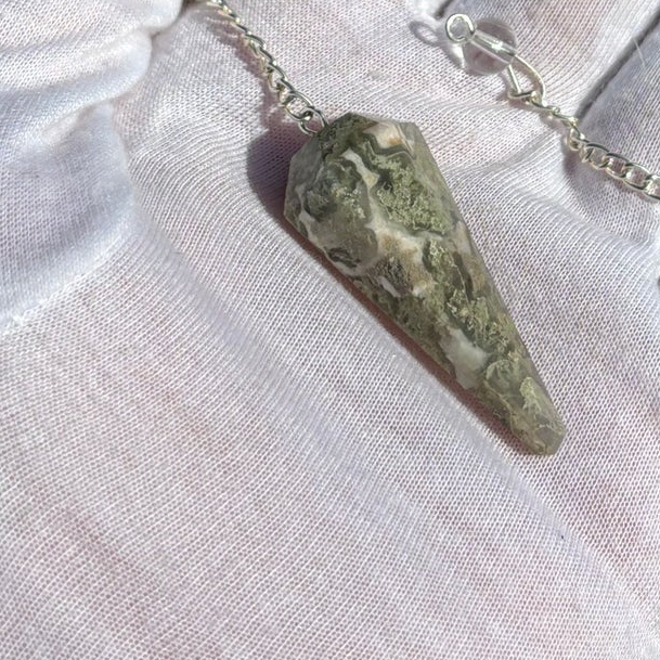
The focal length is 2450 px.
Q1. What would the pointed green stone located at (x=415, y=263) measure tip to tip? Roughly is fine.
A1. 4 centimetres

